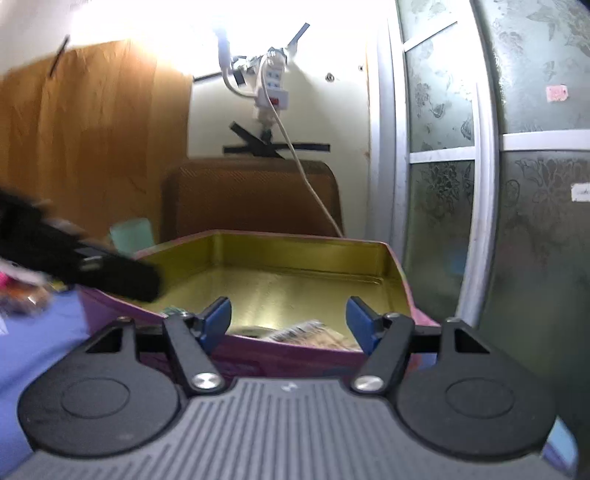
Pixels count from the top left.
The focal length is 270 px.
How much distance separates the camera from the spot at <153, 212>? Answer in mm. 530 millimeters
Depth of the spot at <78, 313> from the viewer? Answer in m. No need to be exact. 0.27 meters
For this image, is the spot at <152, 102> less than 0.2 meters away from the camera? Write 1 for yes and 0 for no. 0
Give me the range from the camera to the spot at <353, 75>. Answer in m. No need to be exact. 0.58 meters
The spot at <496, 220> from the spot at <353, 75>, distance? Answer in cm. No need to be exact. 48 centimeters
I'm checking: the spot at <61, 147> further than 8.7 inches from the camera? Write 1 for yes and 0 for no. 1
